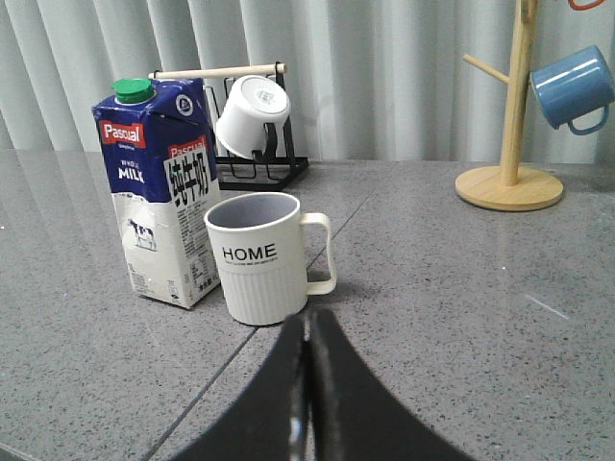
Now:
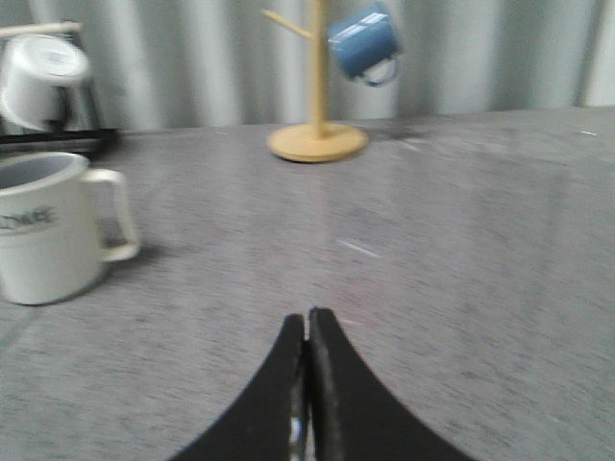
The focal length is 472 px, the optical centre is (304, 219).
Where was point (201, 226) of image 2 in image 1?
[389, 268]
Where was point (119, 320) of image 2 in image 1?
hidden
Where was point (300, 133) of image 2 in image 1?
[489, 178]
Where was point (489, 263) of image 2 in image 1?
out of view
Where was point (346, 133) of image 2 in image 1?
[541, 181]
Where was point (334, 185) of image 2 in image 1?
[528, 240]
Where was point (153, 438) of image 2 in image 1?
out of view
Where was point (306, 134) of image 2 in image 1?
[495, 179]
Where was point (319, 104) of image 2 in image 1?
[514, 149]
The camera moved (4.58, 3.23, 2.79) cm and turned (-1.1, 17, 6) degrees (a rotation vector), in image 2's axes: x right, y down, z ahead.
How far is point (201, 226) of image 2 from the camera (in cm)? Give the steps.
Same point in image 1: (389, 268)
Lens distortion: small
Without the rotation = (389, 268) rotated by (1.1, -17, -6) degrees = (252, 257)
Disparity in x = 252 - 201 = 51 px
Pixels from centre = 252 - 304 = -52 px
Depth = (focal length * move right - pixels from centre * move ahead) / disparity = (472 * 4.58 - (-52) * 2.79) / 51 = (2161.76 - (-145.08)) / 51 = 2306.84 / 51 = 45.2 cm
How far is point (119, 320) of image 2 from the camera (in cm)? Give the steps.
Same point in image 1: hidden, so can't triangulate
Depth: about 33.9 cm
